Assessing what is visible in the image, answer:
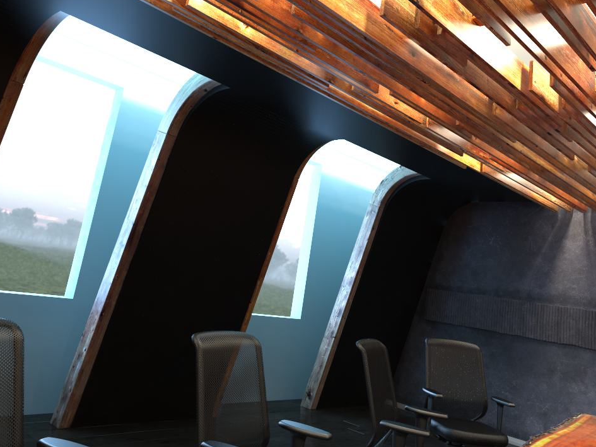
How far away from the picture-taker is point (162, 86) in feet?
20.4

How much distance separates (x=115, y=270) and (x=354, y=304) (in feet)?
11.3

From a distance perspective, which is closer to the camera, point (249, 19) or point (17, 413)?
point (17, 413)

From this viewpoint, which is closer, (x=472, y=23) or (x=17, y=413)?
(x=17, y=413)

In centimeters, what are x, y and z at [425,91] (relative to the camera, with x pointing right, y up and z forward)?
(88, 91, 371)

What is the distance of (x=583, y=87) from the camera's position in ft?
10.8

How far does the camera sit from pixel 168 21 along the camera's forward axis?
3460mm

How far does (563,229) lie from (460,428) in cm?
359

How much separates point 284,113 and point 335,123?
49 cm

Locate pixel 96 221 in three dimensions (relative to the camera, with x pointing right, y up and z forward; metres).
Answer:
(-2.07, 0.03, 5.77)

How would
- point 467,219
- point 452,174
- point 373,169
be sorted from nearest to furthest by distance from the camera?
point 452,174 < point 467,219 < point 373,169

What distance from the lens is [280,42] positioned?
3.25 meters

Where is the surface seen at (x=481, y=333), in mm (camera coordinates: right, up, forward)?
(2502, -1483, 7804)

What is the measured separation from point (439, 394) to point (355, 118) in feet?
8.01

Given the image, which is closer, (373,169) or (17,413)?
(17,413)

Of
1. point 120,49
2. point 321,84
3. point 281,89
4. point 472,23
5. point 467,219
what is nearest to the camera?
point 472,23

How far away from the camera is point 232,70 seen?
417 cm

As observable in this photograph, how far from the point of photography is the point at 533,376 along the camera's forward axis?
7262 mm

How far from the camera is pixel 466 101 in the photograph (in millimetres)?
3785

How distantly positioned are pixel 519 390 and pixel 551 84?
519 cm

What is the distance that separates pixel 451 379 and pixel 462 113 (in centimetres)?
252

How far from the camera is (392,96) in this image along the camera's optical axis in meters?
3.89

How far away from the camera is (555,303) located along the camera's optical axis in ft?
23.6
